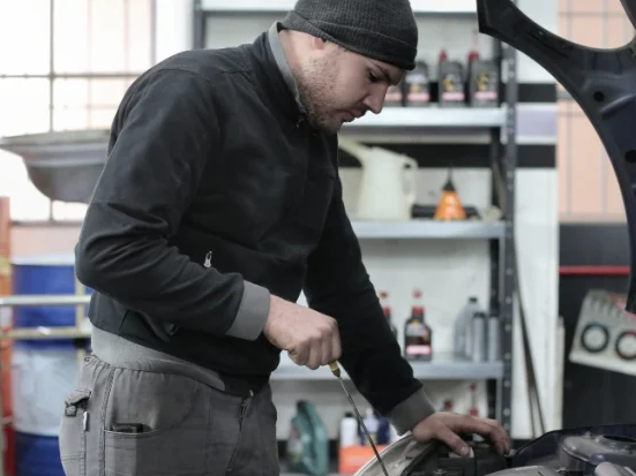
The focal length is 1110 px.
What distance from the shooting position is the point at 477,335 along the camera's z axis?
178 inches

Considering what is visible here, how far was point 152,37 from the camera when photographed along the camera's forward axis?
267 inches

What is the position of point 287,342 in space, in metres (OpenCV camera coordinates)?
(-0.04, 0.15, 1.59)

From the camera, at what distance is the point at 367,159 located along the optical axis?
14.8ft

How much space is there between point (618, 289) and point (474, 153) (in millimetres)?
950

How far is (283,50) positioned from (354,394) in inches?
124

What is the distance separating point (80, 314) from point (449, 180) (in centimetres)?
161

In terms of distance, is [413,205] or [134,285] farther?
[413,205]

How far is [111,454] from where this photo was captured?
67.7 inches

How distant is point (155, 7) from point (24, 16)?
1.14 m

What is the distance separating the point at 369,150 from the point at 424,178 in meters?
0.37

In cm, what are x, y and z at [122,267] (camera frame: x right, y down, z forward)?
(-28, 4, 157)

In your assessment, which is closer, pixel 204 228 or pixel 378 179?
pixel 204 228

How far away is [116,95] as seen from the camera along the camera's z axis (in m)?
6.95

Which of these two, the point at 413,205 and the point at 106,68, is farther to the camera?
the point at 106,68

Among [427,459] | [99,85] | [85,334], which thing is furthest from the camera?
[99,85]

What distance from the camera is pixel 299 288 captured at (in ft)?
6.39

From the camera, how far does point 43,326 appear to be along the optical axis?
14.2ft

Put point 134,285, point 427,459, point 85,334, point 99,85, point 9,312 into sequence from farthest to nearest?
point 99,85, point 9,312, point 85,334, point 427,459, point 134,285

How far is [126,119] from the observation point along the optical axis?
5.62 feet

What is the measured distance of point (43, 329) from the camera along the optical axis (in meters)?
4.21

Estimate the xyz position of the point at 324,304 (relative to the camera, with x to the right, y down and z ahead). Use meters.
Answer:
(0.01, 0.13, 2.12)

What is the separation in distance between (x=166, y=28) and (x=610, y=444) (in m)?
3.78
